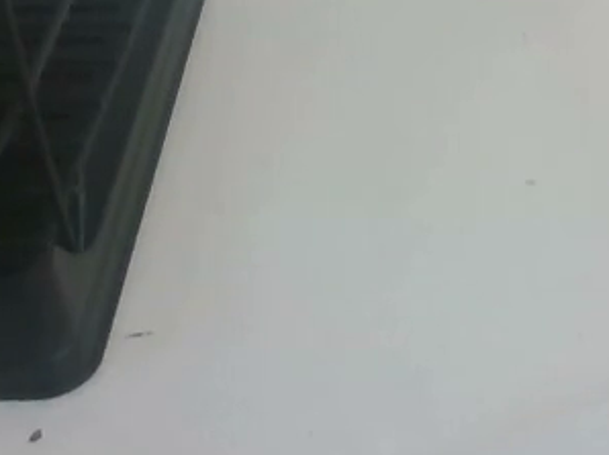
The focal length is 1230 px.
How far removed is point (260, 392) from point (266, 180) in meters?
0.112

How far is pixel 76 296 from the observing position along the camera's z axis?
36.1cm

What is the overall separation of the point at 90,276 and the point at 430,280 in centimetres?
10.6

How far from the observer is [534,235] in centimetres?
40.4

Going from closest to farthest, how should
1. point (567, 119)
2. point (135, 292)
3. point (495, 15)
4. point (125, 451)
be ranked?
point (125, 451) → point (135, 292) → point (567, 119) → point (495, 15)

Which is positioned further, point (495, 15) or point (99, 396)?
point (495, 15)

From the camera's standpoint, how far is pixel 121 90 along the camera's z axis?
44.8 cm

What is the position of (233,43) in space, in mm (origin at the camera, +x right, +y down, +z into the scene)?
(-31, -80, 538)

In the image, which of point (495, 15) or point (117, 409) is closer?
point (117, 409)

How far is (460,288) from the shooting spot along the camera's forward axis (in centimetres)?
38.6

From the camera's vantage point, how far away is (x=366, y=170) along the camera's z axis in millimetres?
446

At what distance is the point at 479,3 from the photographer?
0.550 metres

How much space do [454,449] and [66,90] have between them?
0.642ft

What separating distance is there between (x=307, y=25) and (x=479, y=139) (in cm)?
12.4

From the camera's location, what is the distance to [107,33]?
0.473m

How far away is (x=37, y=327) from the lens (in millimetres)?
350

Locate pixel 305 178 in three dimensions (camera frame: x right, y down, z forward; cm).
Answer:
(0.0, -1.8, 44.5)

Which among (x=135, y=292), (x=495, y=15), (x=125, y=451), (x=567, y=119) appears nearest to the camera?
(x=125, y=451)

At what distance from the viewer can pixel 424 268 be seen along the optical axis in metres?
0.395

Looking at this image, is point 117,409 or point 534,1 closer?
point 117,409

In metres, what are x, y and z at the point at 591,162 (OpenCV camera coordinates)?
(0.101, -0.023, 0.437)

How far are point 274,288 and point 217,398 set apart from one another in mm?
52

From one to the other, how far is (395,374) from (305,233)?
78mm
